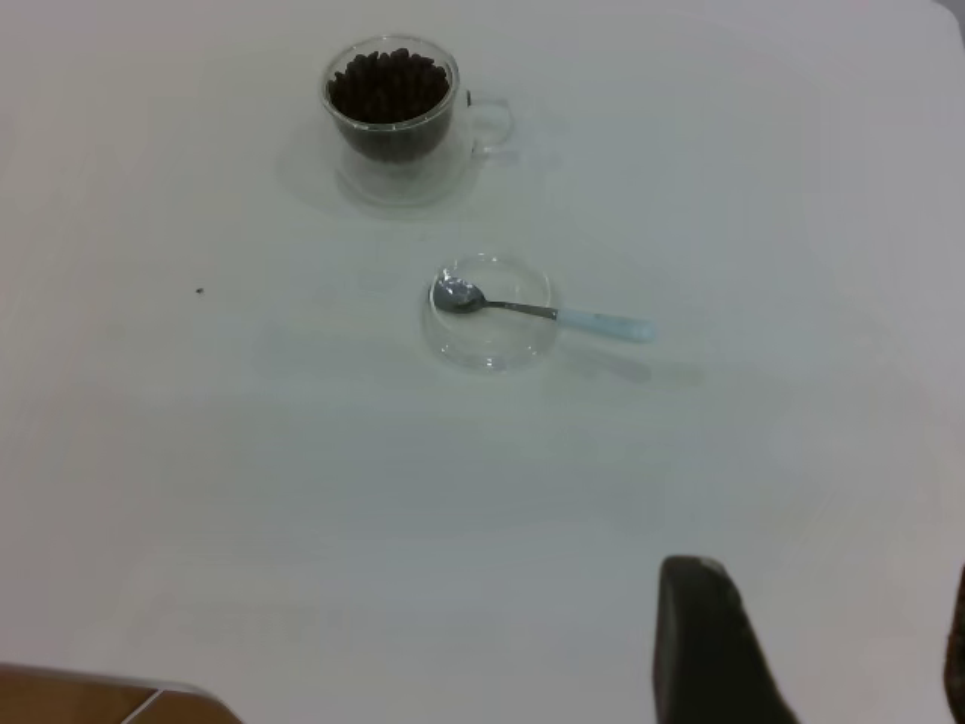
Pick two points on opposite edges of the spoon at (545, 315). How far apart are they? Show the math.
Real size ≈ 13.7 cm
Edges: (433, 290), (650, 340)
Apparent size = sqrt((650 - 433)^2 + (340 - 290)^2) = 223 px
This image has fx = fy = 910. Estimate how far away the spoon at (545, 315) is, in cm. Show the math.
Distance from the camera = focal length * real size / apparent size = 910 * 13.7 / 223 = 55.9 cm
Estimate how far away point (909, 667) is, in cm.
44.9
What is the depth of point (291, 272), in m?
0.591
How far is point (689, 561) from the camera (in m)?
0.479
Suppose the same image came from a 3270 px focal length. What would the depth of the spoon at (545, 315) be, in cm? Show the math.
Distance from the camera = focal length * real size / apparent size = 3270 * 13.7 / 223 = 200.9 cm
